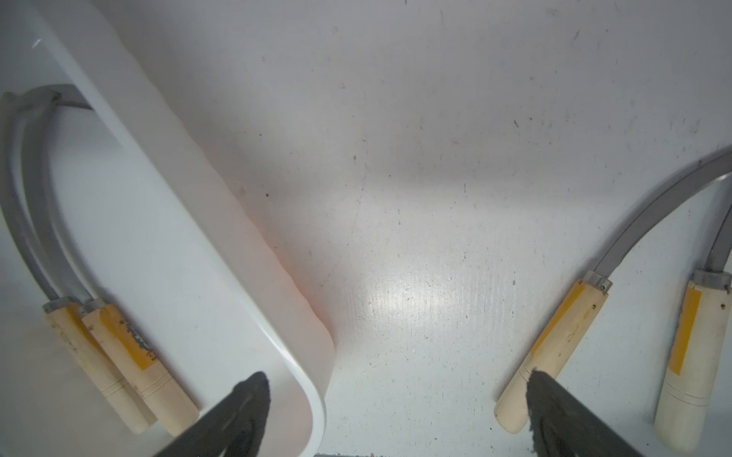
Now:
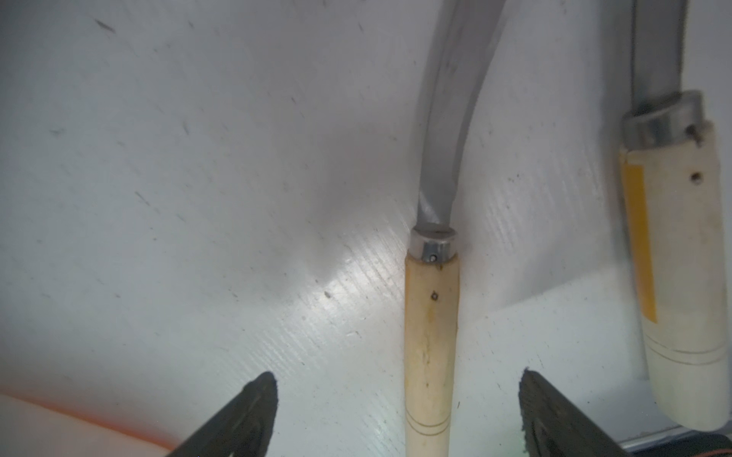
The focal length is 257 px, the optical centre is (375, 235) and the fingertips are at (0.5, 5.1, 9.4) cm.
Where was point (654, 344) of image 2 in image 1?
[671, 389]
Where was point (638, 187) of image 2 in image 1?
[696, 300]
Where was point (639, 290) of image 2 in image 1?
[673, 355]
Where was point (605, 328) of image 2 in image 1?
[643, 375]
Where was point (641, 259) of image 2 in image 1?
[681, 337]
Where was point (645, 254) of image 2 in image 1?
[687, 333]
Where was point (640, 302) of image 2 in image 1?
[671, 362]
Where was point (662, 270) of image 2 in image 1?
[693, 345]
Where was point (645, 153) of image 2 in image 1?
[703, 287]
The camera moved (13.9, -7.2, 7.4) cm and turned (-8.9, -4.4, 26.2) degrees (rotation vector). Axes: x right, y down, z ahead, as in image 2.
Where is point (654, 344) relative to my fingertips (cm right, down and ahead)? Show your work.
In image 1: (671, 389)
Lens distortion: small
Corrected for the turn = (671, 389) rotated by (8.9, 4.4, -26.2) degrees = (741, 198)
Shift in y = 198 - 344 = -146 px
Pixels from centre = 198 - 235 = -37 px
Depth = (focal length · move down - pixels from centre · move ahead) / shift = (257 · (-7.2) - (-37) · 7.4) / (-146) = (-1850.4 - (-273.8)) / (-146) = -1576.6 / (-146) = 10.8 cm
Right of the camera ≈ 11.8 cm
Down from the camera ≈ 4.3 cm
Offset = (right, down, depth) - fingertips = (11.8, 4.3, 10.8) - (0.5, 5.1, 9.4) = (11.3, -0.8, 1.4) cm
Would the fingertips close on that exact spot? no
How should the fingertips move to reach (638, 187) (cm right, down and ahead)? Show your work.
In image 1: (696, 300)
Lens distortion: small
Corrected for the turn = (696, 300) rotated by (8.9, 4.4, -26.2) degrees = (744, 94)
Shift in x = 744 - 638 = 106 px
Pixels from centre = 744 - 375 = 369 px
Depth = (focal length · move right - pixels from centre · move ahead) / shift = (257 · 13.9 - 369 · 7.4) / 106 = (3572.3 - 2730.6) / 106 = 841.7 / 106 = 7.9 cm
Right of the camera = (x - centre x) · depth / focal length = (638 - 375) · 7.9 / 257 = 8.1 cm
Down from the camera = (y - centre y) · depth / focal length = (187 - 235) · 7.9 / 257 = -1.5 cm
Offset = (right, down, depth) - fingertips = (8.1, -1.5, 7.9) - (0.5, 5.1, 9.4) = (7.6, -6.6, -1.5) cm
Would the fingertips close on that exact spot? no
